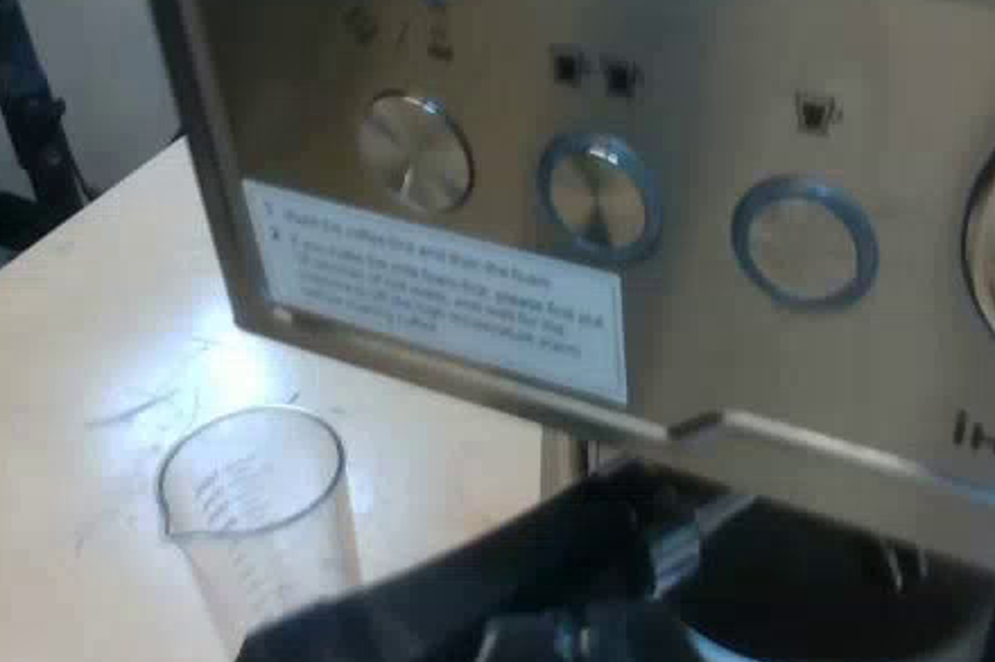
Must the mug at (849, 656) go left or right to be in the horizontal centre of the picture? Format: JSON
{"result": "left"}
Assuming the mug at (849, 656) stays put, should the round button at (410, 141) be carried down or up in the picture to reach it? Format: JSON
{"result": "down"}
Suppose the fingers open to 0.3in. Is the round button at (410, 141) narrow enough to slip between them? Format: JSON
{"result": false}
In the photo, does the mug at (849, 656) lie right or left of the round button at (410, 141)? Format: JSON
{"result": "right"}
